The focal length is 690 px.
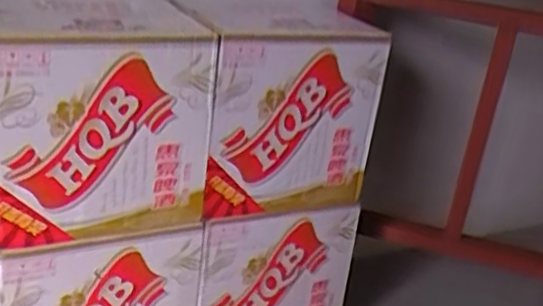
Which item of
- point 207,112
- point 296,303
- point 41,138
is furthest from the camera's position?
point 296,303

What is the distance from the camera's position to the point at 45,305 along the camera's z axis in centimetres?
98.6

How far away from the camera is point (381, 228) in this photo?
1306 mm

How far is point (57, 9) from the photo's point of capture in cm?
98.1

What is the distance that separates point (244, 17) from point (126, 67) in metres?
0.380

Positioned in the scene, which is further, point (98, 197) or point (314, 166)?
point (314, 166)

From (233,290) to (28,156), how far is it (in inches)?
16.59

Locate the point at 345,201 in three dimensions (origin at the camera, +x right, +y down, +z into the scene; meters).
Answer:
(0.129, 0.083, 1.196)

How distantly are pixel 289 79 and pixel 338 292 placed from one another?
0.440 metres

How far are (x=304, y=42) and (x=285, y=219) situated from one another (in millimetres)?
301

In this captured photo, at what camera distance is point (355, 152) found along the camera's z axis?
3.723ft

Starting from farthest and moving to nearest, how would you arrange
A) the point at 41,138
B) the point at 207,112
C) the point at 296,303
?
the point at 296,303
the point at 207,112
the point at 41,138

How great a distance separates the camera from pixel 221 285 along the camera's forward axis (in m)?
1.130

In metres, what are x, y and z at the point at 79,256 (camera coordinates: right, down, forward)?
(-0.270, 0.146, 0.979)

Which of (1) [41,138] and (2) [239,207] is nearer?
(1) [41,138]

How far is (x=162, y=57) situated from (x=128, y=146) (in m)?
0.130

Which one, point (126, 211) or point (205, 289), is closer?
point (126, 211)

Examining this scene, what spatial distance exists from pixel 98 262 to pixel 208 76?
0.310 metres

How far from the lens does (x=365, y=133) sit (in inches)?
44.01

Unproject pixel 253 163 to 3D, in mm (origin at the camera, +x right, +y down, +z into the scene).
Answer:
(-27, 15, 1045)

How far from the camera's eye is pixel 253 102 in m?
1.020

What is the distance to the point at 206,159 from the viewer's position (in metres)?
1.019

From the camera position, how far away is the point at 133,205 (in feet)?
3.260
